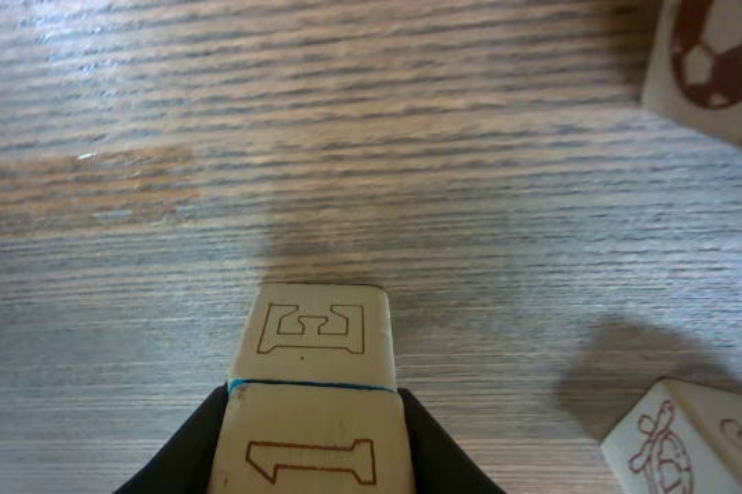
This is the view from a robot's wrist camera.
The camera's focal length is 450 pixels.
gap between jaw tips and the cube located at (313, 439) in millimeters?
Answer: about 28 mm
